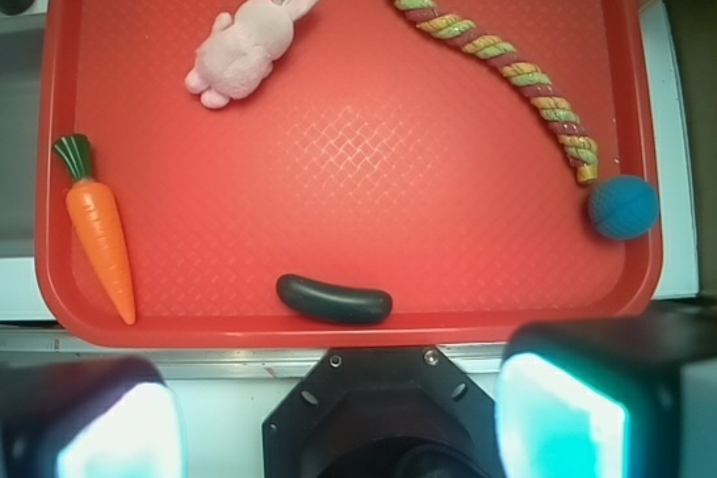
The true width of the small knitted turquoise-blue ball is 41 mm.
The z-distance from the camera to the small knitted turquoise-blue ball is 257 mm.
